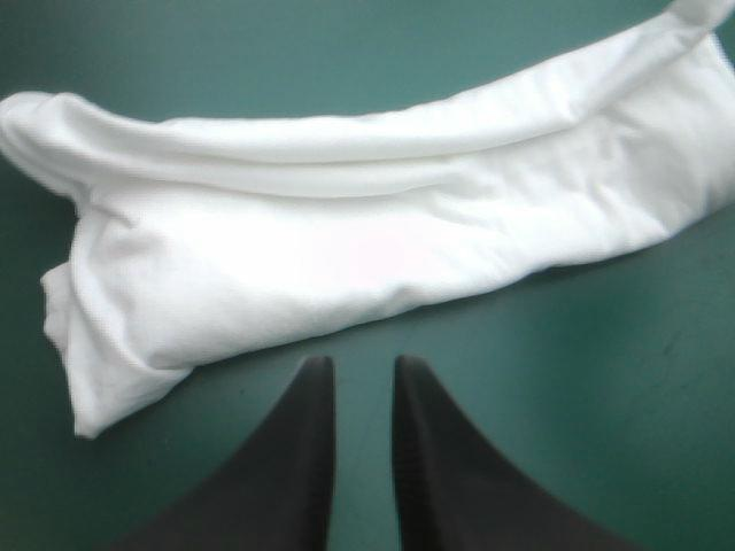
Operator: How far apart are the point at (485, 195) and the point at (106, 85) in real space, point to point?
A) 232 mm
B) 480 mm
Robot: A)
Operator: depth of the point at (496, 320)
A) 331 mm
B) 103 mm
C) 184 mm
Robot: A)
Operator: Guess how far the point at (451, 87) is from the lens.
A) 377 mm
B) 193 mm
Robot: A)
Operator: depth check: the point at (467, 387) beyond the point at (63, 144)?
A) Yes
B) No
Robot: A)
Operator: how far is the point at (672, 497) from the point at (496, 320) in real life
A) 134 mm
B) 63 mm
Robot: A)
